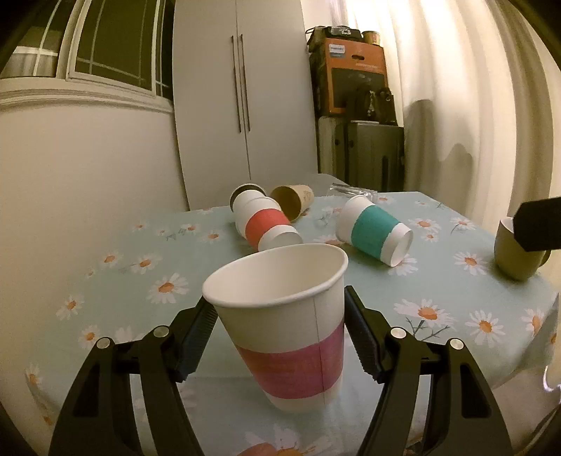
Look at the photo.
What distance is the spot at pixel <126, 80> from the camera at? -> In camera coordinates, the spot at pixel <126, 80> has a depth of 69.5 cm.
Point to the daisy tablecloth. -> <456, 281>
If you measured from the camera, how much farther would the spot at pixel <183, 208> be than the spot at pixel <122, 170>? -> How much farther the spot at pixel <183, 208> is than the spot at pixel <122, 170> from the camera: 77.0 cm.
